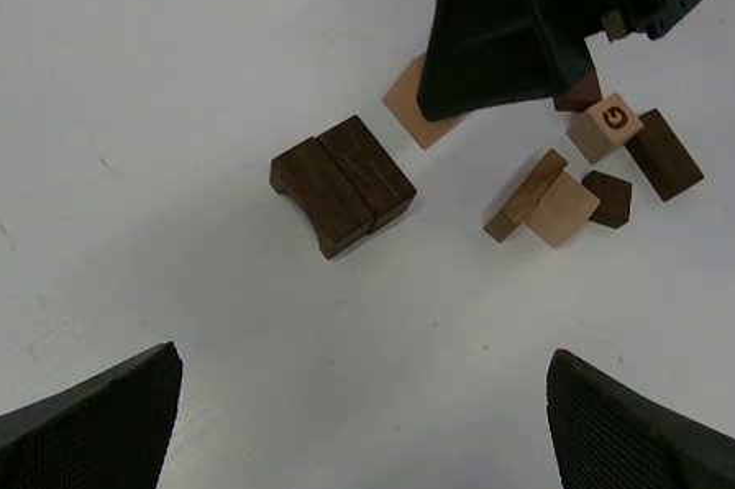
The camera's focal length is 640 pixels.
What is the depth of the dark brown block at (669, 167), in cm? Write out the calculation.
True size: about 4.9 cm
Opposite edges: (643, 130), (684, 189)
Size in the image = sqrt((684 - 643)^2 + (189 - 130)^2) = 72 px
Depth = focal length * true size / size in the image = 640 * 4.9 / 72 = 43.6 cm
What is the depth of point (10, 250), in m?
0.34
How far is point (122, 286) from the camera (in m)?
0.35
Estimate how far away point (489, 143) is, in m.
0.42
